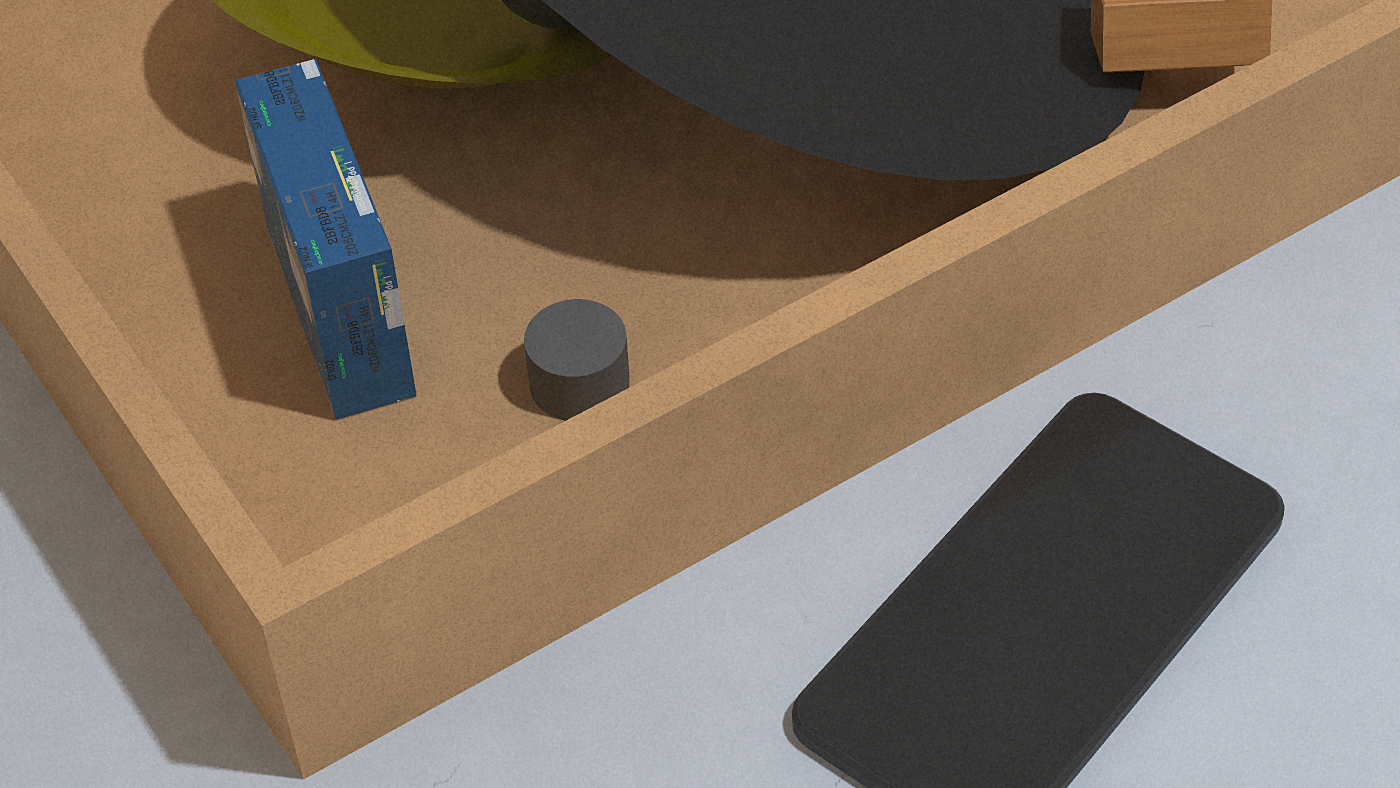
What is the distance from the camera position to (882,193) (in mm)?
873

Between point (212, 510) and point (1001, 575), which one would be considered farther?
point (1001, 575)

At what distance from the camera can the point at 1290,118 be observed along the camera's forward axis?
811mm

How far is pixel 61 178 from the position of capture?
2.913 feet

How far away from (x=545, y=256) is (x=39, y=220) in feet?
0.543

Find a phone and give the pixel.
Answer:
(1041, 609)

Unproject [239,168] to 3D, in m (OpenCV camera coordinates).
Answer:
(-0.154, -0.075, 0.889)

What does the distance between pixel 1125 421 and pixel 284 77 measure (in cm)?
27.7

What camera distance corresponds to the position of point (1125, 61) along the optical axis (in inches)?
34.33

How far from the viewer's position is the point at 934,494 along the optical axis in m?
0.798

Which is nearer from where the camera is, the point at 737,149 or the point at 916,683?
the point at 916,683

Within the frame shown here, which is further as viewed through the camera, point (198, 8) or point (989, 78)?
point (198, 8)

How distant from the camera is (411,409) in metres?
0.820

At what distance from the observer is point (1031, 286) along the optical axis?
0.789 meters

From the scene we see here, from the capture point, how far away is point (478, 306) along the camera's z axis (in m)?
0.847

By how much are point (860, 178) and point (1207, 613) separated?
0.656ft

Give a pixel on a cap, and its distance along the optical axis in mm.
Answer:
[575, 357], 803 mm

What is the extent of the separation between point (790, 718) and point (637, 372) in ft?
0.438

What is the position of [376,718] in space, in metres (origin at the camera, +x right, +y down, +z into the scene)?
(-0.090, 0.090, 0.741)
